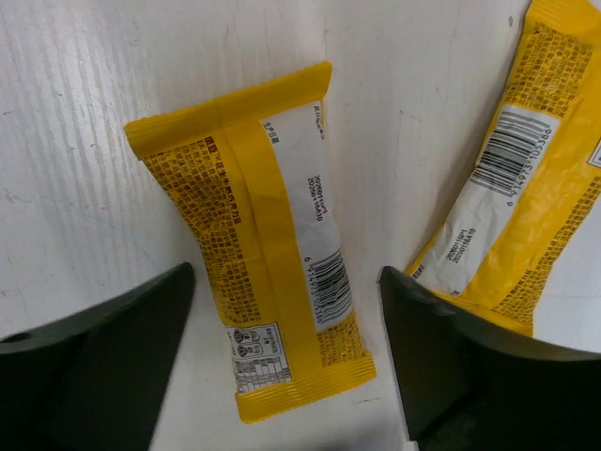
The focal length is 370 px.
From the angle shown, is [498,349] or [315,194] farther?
[315,194]

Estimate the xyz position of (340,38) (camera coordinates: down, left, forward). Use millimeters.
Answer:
(-67, -14, 126)

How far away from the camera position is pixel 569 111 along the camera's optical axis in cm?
12.8

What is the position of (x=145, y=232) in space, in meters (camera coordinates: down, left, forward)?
(0.001, 0.060, 0.142)

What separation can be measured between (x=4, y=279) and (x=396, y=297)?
14.7 cm

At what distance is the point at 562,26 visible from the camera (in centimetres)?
12.9

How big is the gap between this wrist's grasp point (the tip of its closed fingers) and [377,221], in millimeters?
44

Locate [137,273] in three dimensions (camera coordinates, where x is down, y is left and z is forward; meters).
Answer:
(0.017, 0.066, 0.148)

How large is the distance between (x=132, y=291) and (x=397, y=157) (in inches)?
4.21

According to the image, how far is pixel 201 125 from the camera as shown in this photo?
11.1 cm

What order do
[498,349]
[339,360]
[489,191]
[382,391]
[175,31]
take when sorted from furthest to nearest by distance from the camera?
[382,391] > [339,360] > [489,191] > [175,31] > [498,349]

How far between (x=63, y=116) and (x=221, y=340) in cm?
10.8

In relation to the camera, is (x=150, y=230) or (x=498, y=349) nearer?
(x=498, y=349)

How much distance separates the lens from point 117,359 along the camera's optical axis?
87mm

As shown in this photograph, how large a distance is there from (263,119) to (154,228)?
0.203 ft

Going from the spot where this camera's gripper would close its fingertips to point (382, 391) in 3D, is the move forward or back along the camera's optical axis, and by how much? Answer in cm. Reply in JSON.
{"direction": "forward", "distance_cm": 4.5}

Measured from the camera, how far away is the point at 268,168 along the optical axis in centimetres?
11.8

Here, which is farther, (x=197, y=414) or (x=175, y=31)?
(x=197, y=414)

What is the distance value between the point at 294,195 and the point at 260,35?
2.17 inches

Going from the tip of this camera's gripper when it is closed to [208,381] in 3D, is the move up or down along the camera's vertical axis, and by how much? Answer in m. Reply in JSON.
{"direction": "down", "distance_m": 0.055}

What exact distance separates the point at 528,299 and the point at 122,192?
16.9 centimetres

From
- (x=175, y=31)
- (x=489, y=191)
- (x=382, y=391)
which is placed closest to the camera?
(x=175, y=31)

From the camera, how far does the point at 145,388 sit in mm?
102

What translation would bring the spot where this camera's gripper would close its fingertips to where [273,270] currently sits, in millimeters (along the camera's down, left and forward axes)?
(-3, 3, -18)

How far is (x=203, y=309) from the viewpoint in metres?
0.159

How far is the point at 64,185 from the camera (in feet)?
0.429

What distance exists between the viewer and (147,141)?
0.109m
